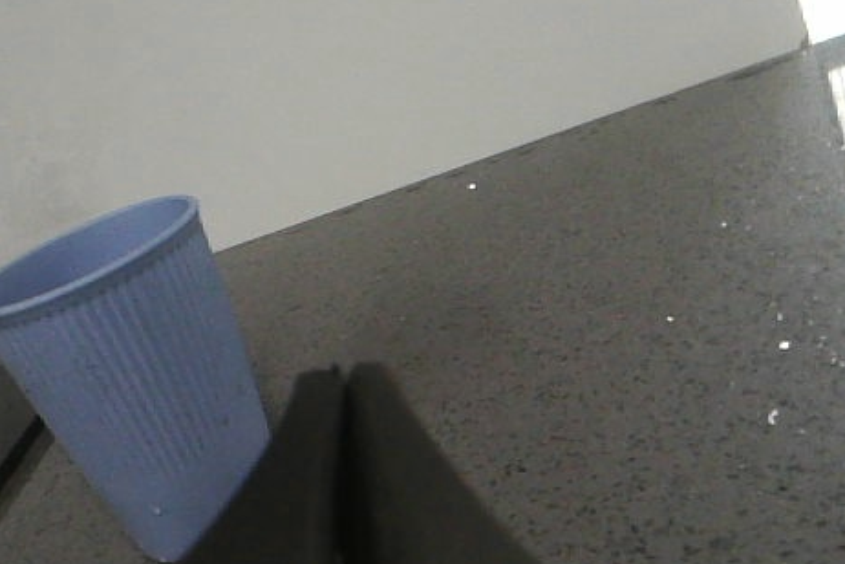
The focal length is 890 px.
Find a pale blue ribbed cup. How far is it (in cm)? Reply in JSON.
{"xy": [110, 319], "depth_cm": 26.9}
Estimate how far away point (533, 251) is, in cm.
44.2
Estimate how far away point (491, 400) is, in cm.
32.5
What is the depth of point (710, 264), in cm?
36.2
